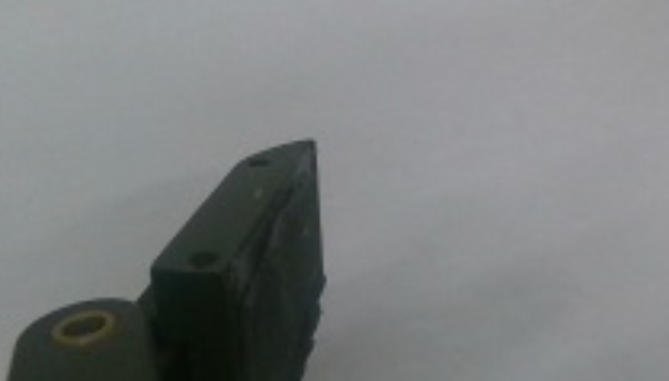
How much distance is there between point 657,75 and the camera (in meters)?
0.151

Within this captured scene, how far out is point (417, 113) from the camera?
0.143 m

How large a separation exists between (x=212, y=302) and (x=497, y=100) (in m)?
0.094

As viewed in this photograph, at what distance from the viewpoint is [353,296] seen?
12.2cm

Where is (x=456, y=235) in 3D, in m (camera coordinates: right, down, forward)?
(0.023, 0.008, 0.129)

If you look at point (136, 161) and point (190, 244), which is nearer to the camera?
point (190, 244)

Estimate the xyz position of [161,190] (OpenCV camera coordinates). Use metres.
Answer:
(-0.031, 0.000, 0.132)

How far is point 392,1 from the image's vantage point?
160mm

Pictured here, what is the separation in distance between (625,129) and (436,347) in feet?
0.215

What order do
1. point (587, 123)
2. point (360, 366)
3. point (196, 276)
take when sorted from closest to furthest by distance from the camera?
point (196, 276)
point (360, 366)
point (587, 123)

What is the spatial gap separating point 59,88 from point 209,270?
89mm

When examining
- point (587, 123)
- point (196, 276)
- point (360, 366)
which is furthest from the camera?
point (587, 123)

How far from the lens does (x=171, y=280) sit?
0.070 metres

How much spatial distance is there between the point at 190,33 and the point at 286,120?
30 mm

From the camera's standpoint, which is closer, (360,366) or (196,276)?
(196,276)

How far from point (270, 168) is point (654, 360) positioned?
7.7 cm

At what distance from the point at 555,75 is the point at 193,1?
8.1cm

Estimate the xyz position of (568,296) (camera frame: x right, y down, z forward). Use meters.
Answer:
(0.043, 0.019, 0.122)

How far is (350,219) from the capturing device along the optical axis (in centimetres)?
13.0

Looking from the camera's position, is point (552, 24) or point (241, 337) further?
point (552, 24)

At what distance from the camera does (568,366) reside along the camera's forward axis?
0.380 ft

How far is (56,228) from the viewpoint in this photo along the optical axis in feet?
0.420

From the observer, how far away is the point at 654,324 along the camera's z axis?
0.120 m
